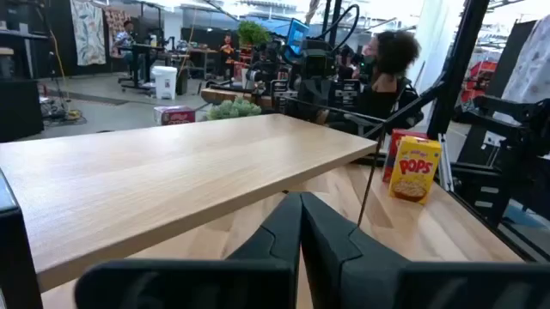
Along whichever side is longest, how long is the yellow cereal box?
A. 3 inches B. 13 inches C. 5 inches D. 8 inches
C
I need the width of the yellow cereal box.
A. 2 inches B. 1 inch C. 3 inches
C
